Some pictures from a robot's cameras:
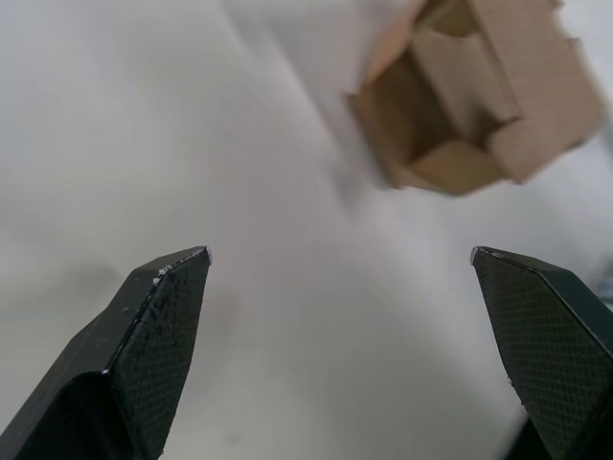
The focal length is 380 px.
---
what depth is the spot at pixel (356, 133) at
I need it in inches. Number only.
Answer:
7.2
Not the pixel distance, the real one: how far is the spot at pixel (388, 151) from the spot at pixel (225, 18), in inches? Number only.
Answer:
3.7
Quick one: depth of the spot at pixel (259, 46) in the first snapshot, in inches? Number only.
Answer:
6.3
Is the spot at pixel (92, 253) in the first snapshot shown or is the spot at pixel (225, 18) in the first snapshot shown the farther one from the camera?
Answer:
spot at pixel (225, 18) in the first snapshot shown
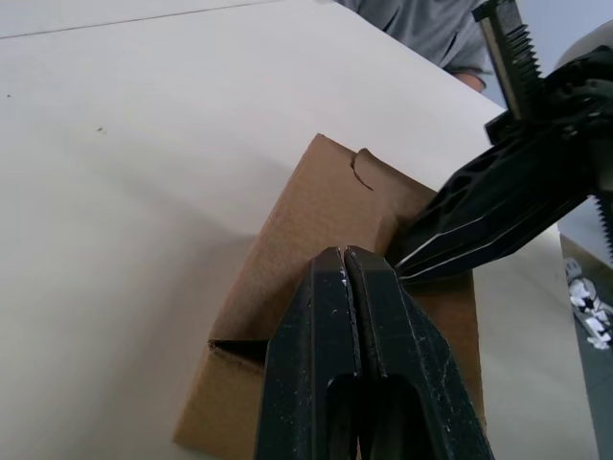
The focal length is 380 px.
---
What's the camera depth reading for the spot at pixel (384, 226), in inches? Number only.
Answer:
4.9
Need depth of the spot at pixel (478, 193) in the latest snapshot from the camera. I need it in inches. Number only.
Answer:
4.6
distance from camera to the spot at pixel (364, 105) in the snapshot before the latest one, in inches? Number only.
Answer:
7.3
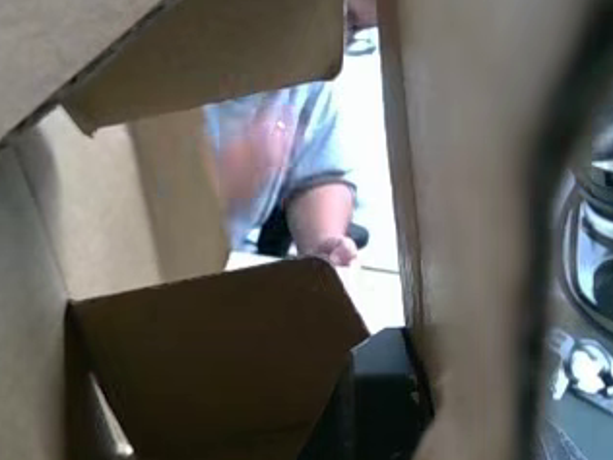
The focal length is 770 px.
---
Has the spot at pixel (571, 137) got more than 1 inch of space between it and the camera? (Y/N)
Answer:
Y
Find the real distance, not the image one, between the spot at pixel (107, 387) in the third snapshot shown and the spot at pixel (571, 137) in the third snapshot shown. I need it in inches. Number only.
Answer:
5.9
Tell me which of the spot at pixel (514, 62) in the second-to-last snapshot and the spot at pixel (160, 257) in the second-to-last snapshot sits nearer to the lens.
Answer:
spot at pixel (514, 62) in the second-to-last snapshot
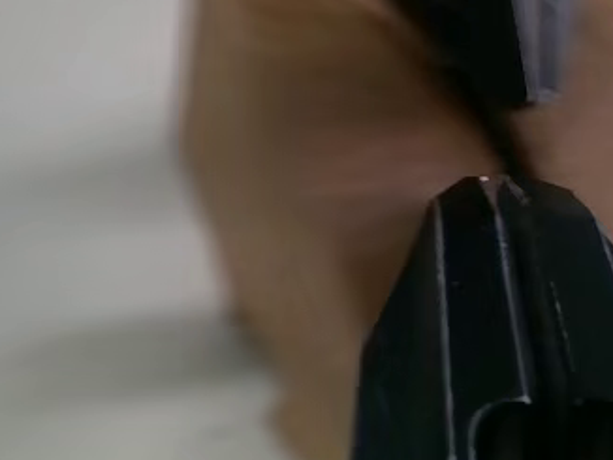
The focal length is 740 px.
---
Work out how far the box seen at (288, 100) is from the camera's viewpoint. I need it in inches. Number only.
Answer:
4.0
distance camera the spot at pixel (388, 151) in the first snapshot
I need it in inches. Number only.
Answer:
7.3
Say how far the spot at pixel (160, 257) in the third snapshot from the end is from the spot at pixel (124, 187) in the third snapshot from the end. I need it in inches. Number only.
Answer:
1.6
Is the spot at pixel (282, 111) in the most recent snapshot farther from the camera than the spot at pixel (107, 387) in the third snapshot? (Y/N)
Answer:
N
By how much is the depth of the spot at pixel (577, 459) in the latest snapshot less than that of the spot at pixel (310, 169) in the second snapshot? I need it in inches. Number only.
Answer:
2.5
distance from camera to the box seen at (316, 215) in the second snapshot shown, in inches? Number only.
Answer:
4.4
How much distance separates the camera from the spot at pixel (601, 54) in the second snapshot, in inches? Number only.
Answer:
4.8
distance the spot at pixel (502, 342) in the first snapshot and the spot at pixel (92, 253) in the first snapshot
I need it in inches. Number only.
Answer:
4.5
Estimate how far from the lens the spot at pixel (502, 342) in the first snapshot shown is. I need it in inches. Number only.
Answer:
3.4
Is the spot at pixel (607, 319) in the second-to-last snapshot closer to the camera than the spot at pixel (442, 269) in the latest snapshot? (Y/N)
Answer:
N
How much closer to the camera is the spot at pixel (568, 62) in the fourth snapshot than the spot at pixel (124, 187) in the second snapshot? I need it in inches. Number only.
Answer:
2.3
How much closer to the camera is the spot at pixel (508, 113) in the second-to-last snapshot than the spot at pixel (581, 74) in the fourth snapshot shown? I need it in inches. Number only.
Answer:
2.0
